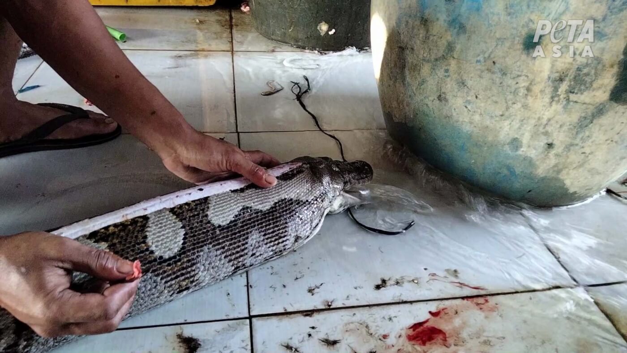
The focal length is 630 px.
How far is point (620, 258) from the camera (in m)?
0.747
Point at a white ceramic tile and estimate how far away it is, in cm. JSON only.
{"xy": [398, 259], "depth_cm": 72.0}
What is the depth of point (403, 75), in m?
0.785
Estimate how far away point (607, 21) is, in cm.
61.8
